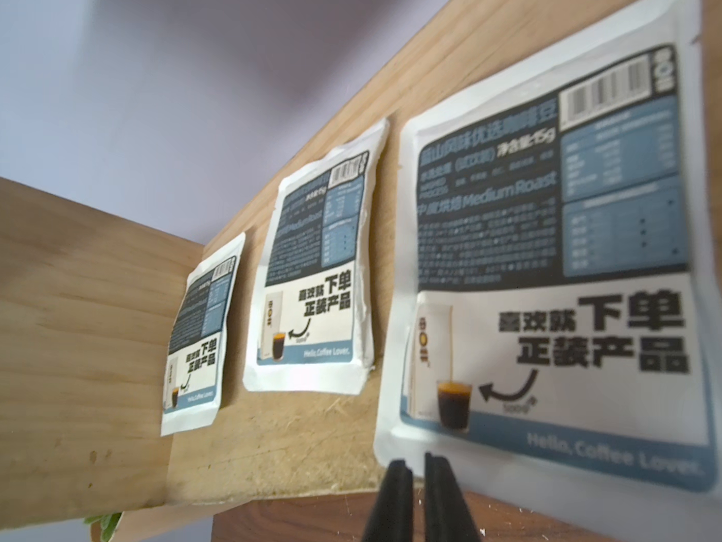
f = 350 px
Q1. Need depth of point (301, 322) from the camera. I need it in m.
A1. around 0.174 metres

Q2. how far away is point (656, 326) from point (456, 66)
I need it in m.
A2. around 0.122 metres

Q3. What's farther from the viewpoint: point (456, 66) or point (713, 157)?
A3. point (456, 66)

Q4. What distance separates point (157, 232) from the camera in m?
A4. around 0.313 metres

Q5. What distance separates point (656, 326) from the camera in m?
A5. around 0.075 metres

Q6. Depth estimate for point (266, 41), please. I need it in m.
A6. around 0.333 metres

